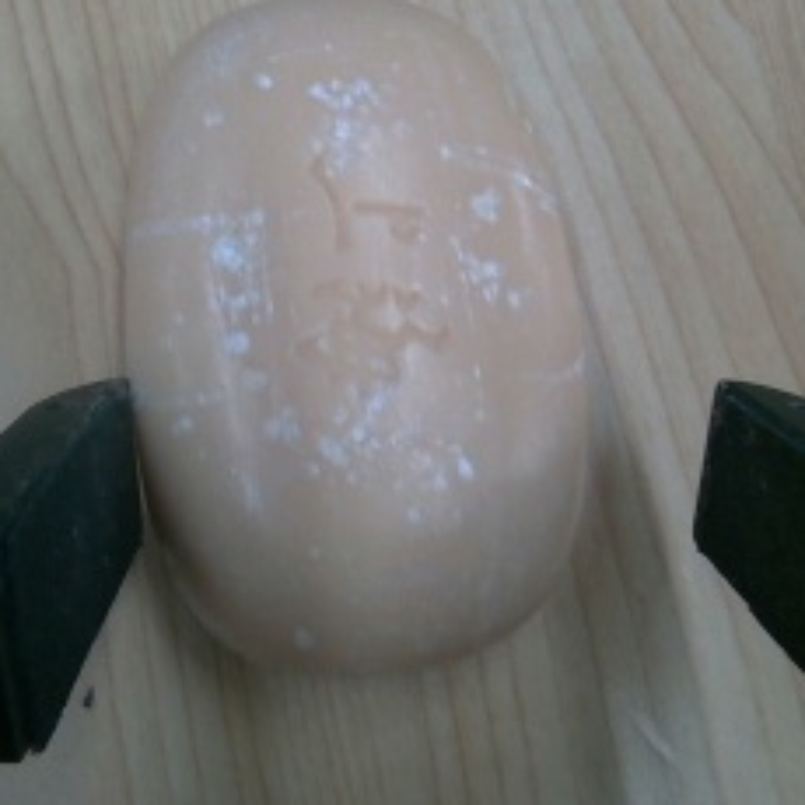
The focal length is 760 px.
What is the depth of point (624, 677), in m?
0.106
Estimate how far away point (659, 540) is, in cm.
11.2
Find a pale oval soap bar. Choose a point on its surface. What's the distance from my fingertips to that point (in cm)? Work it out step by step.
Where the fingertips would meet: pixel (419, 428), depth ≈ 11.2 cm
Pale oval soap bar: pixel (351, 313), depth ≈ 8.2 cm
Forward = object depth - fingertip depth = 8.2 - 11.2 = -3.0 cm
Right of the fingertips ≈ -1.0 cm
Down from the fingertips ≈ -1.4 cm
Distance = sqrt(forward^2 + right^2 + down^2) = sqrt((-3.0)^2 + (-1.0)^2 + (-1.4)^2) = 3.5 cm
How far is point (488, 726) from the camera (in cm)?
10.3
